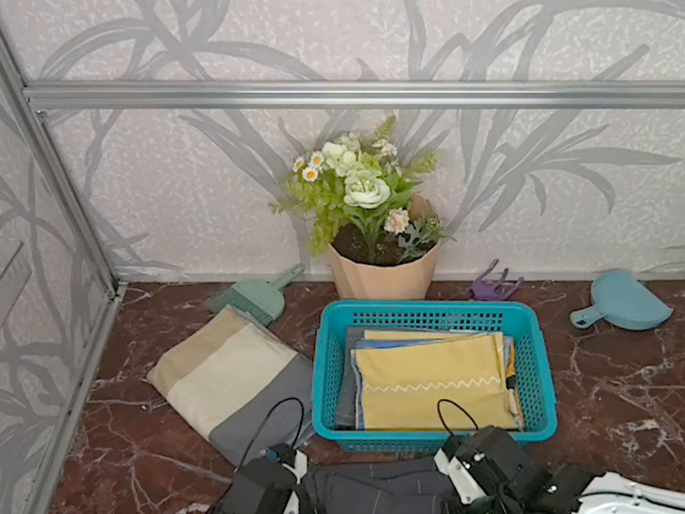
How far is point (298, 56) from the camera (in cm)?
93.9
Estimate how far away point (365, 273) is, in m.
1.03
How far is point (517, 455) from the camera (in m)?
0.70
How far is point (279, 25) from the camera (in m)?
0.91
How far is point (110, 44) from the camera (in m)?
0.92
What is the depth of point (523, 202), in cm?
115.5
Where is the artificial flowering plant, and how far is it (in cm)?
(355, 193), 91.4 cm
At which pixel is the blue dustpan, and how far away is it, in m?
(619, 297), 1.202 m
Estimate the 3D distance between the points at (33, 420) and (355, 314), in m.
0.55
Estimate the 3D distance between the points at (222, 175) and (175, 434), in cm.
44.5
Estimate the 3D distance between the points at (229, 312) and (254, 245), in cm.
15.8
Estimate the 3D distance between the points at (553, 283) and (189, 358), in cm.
69.6
